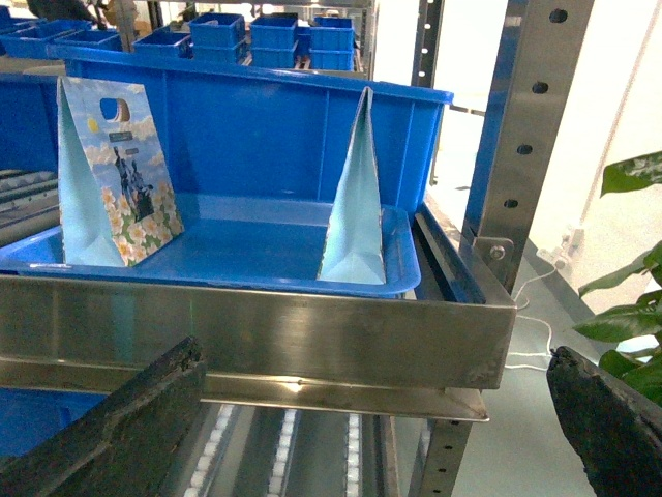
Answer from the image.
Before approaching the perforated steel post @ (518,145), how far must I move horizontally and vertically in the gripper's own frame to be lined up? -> Right 5.8 inches / down 1.1 inches
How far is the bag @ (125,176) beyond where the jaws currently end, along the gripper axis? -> ~10.7 inches
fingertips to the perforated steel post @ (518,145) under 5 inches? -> No
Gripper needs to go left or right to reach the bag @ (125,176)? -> Left
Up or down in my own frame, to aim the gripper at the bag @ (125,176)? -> Down
